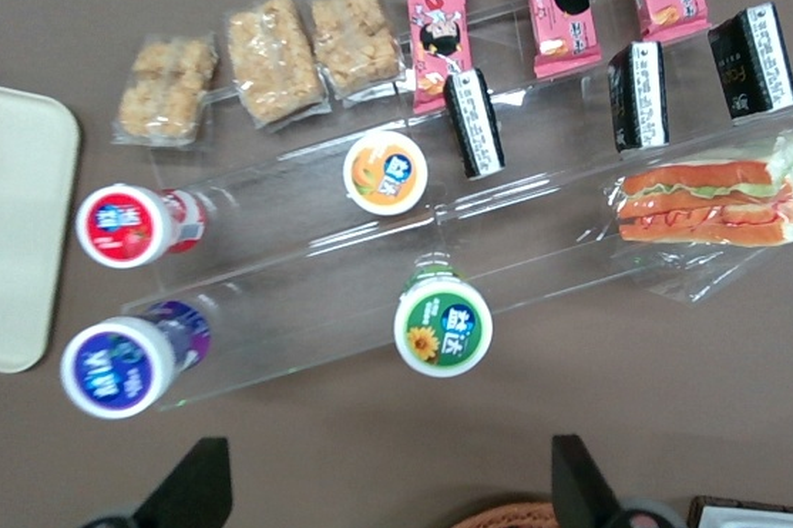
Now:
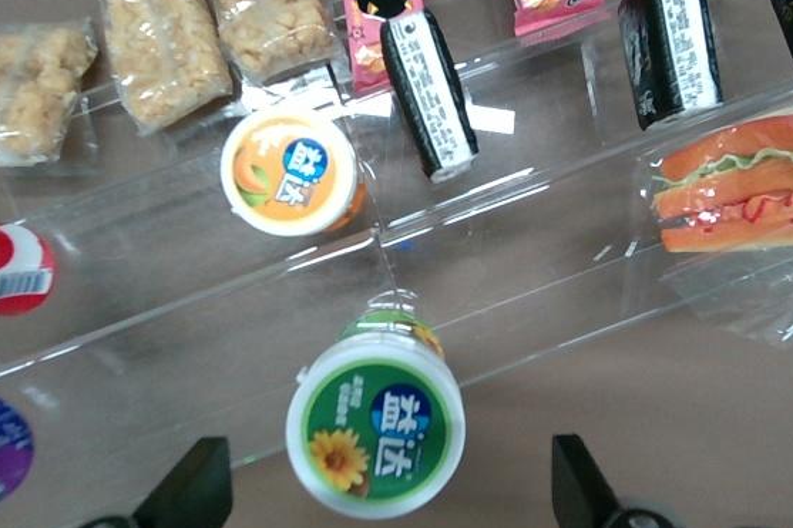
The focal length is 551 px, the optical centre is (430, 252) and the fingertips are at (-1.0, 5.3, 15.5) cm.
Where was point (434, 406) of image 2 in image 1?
[476, 317]
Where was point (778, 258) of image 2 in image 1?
[689, 247]
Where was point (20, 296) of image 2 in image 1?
[187, 240]
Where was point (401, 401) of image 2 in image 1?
[459, 313]
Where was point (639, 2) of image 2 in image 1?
[621, 66]
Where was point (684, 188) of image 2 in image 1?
[633, 201]
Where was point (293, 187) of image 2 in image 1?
[389, 184]
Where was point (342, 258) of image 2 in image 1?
[413, 229]
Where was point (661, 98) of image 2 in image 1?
[629, 136]
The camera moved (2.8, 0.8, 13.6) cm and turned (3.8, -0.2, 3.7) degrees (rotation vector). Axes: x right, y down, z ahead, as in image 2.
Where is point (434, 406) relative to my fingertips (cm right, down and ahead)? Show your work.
In image 1: (476, 317)
Lens distortion: small
With the camera's turn undone = (476, 317) rotated by (-3.8, 0.2, -3.7) degrees = (484, 351)
Shift in y = 351 − 406 = -55 px
Pixels from centre = 351 − 252 = 99 px
Depth = (focal length × move down − pixels from centre × move ahead) / shift = (551 × 0.8 − 99 × 13.6) / (-55) = (440.8 − 1346.4) / (-55) = -905.6 / (-55) = 16.5 cm
Right of the camera = (x − centre x) × depth / focal length = (434 − 430) × 16.5 / 551 = 0.1 cm
Down from the camera = (y − centre y) × depth / focal length = (406 − 252) × 16.5 / 551 = 4.6 cm
Offset = (right, down, depth) − fingertips = (0.1, 4.6, 16.5) − (-1.0, 5.3, 15.5) = (1.1, -0.7, 1.0) cm
Between the fingers? maybe
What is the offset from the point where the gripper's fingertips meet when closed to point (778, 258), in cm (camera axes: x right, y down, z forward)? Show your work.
In image 1: (689, 247)
Lens distortion: small
With the camera's turn undone = (689, 247) rotated by (-3.8, 0.2, -3.7) degrees = (692, 267)
Shift in x = 692 − 778 = -86 px
Pixels from centre = 692 − 430 = 262 px
Depth = (focal length × move right − pixels from centre × move ahead) / shift = (551 × 2.8 − 262 × 13.6) / (-86) = (1542.8 − 3563.2) / (-86) = -2020.4 / (-86) = 23.5 cm
Right of the camera ≈ 15.0 cm
Down from the camera ≈ 0.2 cm
Offset = (right, down, depth) − fingertips = (15.0, 0.2, 23.5) − (-1.0, 5.3, 15.5) = (16.0, -5.1, 8.0) cm
Between the fingers? no
